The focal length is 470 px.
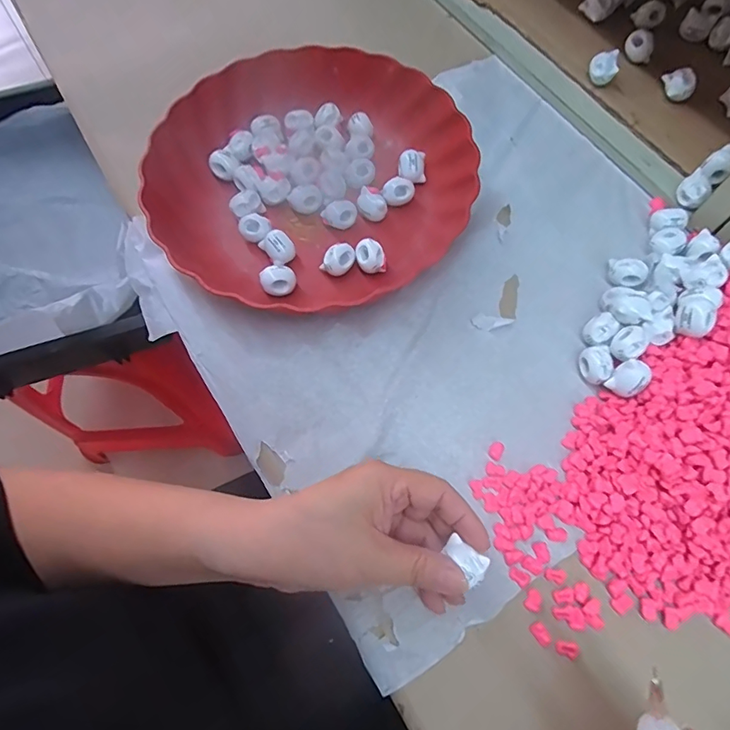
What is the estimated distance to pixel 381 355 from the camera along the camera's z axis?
333mm

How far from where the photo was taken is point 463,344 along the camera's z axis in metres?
0.343

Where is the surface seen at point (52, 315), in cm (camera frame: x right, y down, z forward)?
(-32.9, -5.2, 50.0)

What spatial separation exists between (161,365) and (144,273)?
1.543 feet

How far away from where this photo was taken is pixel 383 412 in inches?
12.69

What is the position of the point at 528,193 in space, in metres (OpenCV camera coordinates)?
(0.134, -0.140, 0.388)

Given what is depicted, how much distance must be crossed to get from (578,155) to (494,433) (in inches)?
10.38

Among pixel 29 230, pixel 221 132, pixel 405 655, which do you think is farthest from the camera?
pixel 29 230

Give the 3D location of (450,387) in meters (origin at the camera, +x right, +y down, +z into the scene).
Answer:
(0.060, 0.016, 0.332)

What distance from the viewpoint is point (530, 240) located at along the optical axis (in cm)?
37.0

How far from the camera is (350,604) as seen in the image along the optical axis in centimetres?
28.1

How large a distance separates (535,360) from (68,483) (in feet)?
1.022

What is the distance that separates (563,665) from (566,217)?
0.317 m

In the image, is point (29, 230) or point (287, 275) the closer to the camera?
point (287, 275)

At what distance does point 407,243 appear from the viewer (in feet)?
1.238

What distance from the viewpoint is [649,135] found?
15.76 inches

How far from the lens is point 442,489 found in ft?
0.859

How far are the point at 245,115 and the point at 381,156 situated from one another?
0.393 ft

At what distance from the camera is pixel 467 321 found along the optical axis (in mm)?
348

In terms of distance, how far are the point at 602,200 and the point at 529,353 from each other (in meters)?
0.155

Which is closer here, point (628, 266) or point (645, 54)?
point (628, 266)

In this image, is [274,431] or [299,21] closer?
[274,431]

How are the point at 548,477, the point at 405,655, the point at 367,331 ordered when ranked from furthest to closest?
the point at 367,331 → the point at 548,477 → the point at 405,655
